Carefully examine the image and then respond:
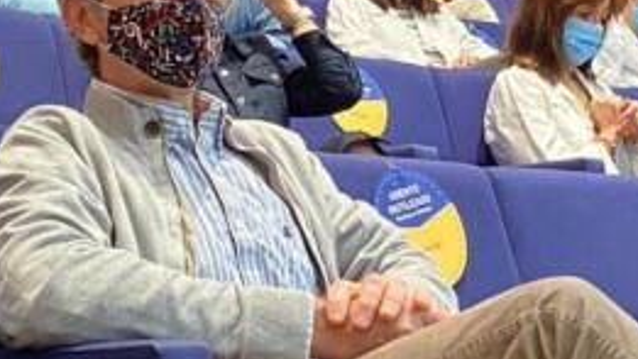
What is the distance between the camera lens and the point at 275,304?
1.36m

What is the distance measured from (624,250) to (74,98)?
913 millimetres

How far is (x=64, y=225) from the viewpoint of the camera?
4.54ft

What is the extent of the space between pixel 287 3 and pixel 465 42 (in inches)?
59.4

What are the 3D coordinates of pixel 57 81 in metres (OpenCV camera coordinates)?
(-0.42, -0.16, 2.59)

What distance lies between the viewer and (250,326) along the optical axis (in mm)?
1349

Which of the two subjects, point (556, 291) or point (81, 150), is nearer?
point (556, 291)

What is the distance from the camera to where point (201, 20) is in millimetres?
1601

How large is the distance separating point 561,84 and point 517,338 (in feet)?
6.53

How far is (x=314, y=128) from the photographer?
9.68 feet

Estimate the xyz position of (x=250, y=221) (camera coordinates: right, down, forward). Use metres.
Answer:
(-0.07, 0.04, 1.57)

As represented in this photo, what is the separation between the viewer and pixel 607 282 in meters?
2.25

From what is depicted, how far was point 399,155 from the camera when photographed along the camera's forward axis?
99.9 inches

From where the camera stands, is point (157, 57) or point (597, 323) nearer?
point (597, 323)

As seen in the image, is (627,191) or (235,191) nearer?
(235,191)

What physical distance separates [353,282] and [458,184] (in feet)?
1.96

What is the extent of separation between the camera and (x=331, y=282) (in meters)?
1.61

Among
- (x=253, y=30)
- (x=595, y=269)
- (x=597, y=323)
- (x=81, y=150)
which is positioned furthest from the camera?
(x=253, y=30)

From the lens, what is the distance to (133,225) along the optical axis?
1490 mm

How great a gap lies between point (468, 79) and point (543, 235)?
3.65 feet

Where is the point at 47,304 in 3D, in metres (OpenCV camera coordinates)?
(-0.22, 0.10, 1.32)

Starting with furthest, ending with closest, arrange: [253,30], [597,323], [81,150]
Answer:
1. [253,30]
2. [81,150]
3. [597,323]

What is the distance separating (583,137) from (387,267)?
151cm
